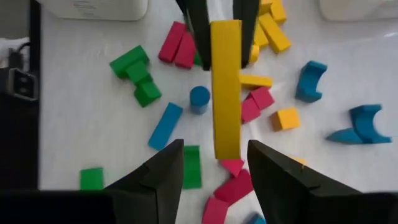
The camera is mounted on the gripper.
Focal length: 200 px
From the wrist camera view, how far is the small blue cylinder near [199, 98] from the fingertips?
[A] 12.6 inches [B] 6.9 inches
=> [B]
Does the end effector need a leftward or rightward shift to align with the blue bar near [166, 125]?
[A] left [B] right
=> [A]
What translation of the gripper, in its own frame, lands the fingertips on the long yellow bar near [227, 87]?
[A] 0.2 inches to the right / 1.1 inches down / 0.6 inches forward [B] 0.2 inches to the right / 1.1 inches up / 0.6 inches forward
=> [B]
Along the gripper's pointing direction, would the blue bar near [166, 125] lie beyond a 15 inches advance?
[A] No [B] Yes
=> [A]
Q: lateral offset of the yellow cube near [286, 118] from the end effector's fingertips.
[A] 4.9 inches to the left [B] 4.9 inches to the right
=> [B]
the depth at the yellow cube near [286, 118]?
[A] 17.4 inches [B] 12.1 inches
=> [B]
